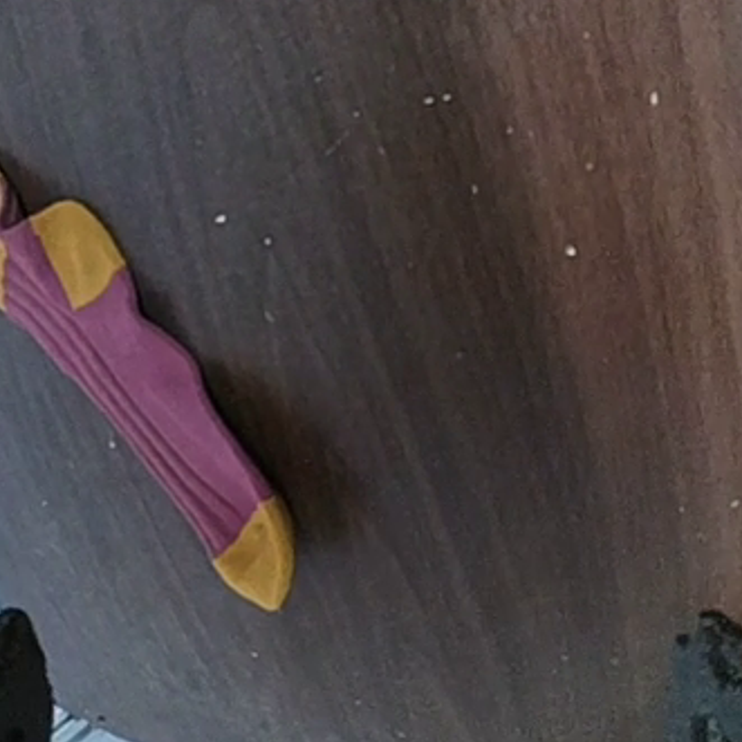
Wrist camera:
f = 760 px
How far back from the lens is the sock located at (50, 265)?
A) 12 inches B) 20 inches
A)

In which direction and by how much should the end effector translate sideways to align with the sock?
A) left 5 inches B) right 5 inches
A)

